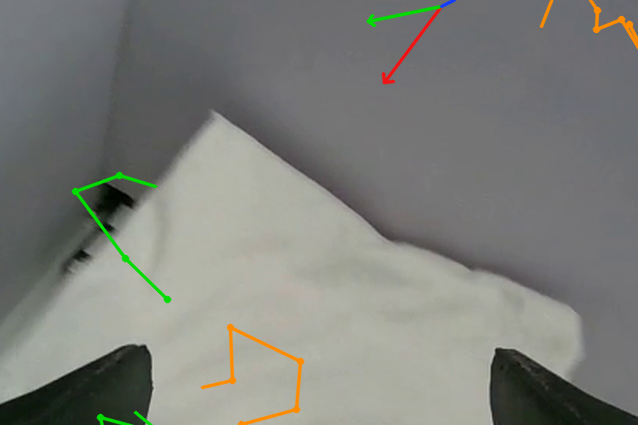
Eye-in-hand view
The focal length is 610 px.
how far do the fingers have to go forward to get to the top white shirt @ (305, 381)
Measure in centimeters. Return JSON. {"estimate_cm": 6.9}
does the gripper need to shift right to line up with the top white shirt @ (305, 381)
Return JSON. {"estimate": false}
